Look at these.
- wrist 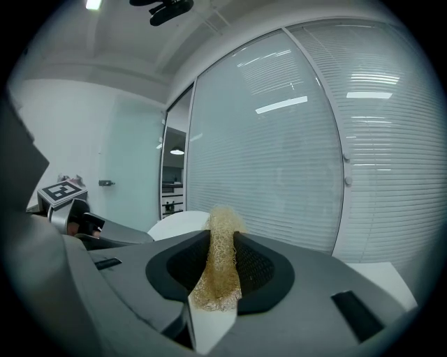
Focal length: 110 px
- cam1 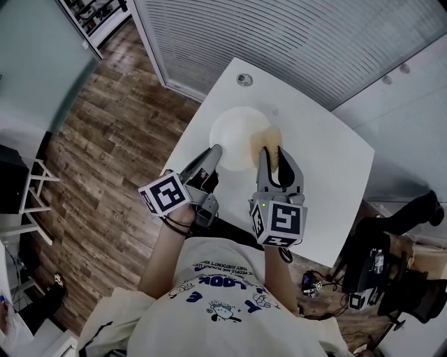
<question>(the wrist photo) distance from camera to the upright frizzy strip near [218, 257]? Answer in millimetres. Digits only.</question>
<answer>91</answer>
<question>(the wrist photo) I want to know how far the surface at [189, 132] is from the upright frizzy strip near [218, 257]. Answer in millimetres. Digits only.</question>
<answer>1085</answer>
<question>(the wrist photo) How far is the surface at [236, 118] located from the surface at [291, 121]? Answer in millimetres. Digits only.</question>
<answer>335</answer>
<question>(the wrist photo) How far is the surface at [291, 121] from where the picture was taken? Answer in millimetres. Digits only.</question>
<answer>408</answer>
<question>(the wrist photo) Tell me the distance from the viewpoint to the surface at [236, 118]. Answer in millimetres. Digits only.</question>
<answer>615</answer>
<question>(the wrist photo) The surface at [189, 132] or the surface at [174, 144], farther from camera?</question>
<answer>surface at [174, 144]</answer>
